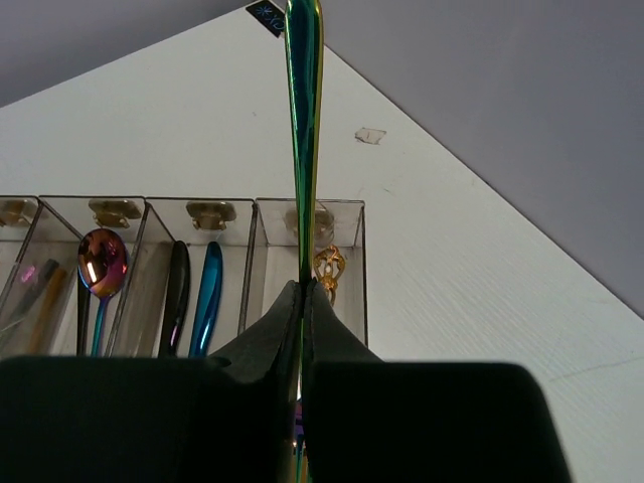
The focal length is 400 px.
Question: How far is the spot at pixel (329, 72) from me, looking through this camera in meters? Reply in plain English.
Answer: The spot at pixel (329, 72) is at a depth of 0.446 meters.

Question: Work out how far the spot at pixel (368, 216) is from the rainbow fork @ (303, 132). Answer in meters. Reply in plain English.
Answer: Measured point to point, the spot at pixel (368, 216) and the rainbow fork @ (303, 132) are 0.247 meters apart.

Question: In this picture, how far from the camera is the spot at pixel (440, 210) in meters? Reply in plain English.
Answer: The spot at pixel (440, 210) sits 0.360 meters from the camera.

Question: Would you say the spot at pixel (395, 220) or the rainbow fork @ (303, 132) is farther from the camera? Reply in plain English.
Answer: Of the spot at pixel (395, 220) and the rainbow fork @ (303, 132), the one farther from the camera is the spot at pixel (395, 220).

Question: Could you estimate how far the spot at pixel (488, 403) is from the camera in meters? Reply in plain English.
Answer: The z-distance from the camera to the spot at pixel (488, 403) is 0.032 meters.

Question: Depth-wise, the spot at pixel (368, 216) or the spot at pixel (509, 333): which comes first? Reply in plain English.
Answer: Looking at the spot at pixel (368, 216) and the spot at pixel (509, 333), what sits nearer the lens is the spot at pixel (509, 333).

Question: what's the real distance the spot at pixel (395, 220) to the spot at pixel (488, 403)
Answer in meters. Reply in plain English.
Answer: Measured in 3D, the distance from the spot at pixel (395, 220) to the spot at pixel (488, 403) is 0.329 meters.

